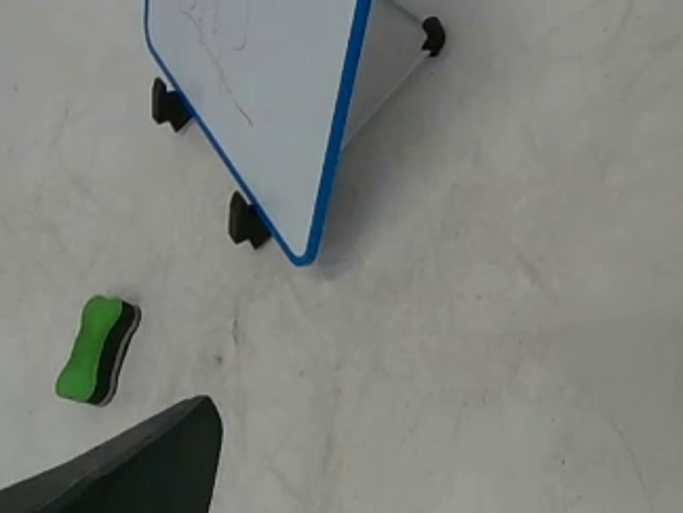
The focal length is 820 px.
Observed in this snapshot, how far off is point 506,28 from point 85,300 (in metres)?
0.35

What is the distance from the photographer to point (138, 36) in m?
0.73

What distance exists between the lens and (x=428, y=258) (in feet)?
1.48

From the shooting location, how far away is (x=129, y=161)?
2.162 ft

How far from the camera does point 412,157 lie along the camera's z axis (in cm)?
48.8

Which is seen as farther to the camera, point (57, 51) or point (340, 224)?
point (57, 51)

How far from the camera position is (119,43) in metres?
0.74

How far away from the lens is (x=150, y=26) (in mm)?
647

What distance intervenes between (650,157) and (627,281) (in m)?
0.07

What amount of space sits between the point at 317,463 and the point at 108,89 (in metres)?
0.41

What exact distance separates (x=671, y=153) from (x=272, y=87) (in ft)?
0.71

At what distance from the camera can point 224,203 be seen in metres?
0.57

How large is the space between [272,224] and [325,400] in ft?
0.36

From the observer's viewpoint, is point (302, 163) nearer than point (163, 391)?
Yes

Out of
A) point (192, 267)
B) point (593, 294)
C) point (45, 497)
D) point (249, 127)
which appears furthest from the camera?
point (192, 267)

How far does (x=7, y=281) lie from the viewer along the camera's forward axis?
69.4 centimetres

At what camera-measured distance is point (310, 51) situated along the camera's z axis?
42.6 cm

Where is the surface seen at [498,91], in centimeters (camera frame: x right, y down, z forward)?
(9.0, -9.4, 47.0)

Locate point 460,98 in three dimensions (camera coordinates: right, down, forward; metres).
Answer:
(0.070, -0.092, 0.483)

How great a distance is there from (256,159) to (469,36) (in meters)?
0.15

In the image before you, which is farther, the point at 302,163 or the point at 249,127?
the point at 249,127

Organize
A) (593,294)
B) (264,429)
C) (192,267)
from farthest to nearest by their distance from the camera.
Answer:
(192,267) → (264,429) → (593,294)

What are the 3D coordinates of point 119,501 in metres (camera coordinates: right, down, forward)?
(-0.029, 0.032, 0.109)
